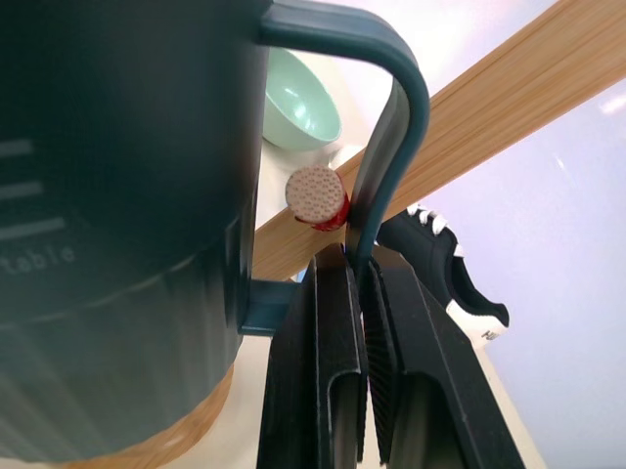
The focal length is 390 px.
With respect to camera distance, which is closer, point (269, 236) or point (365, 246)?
point (365, 246)

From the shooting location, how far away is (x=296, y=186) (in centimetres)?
8.5

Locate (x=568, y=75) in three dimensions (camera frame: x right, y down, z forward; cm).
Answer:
(5.8, -3.5, 8.5)

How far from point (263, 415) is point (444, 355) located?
0.03 metres

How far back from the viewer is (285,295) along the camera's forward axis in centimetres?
10.2

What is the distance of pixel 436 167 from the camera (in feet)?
0.33

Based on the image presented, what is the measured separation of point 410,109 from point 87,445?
0.10m

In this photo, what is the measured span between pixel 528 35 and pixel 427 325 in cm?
6.8

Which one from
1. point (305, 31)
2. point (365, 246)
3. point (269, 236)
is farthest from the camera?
point (269, 236)

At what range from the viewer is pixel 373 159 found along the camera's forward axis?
74 millimetres

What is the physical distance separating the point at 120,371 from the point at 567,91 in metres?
0.11

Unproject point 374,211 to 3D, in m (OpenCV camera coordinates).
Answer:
(0.012, -0.004, 0.073)

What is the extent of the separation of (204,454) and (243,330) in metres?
0.15

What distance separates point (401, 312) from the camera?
66mm

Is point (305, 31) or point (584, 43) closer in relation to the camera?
point (305, 31)

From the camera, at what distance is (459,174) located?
0.332 ft

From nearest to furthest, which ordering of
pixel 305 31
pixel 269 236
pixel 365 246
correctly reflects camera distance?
pixel 305 31, pixel 365 246, pixel 269 236

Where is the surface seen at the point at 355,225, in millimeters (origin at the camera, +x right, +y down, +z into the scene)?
(10, -2, 83)

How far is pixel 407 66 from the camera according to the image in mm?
57

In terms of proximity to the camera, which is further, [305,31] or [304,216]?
[304,216]

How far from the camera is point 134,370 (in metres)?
0.08

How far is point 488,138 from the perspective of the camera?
0.312 ft

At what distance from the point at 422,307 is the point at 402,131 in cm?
3.0
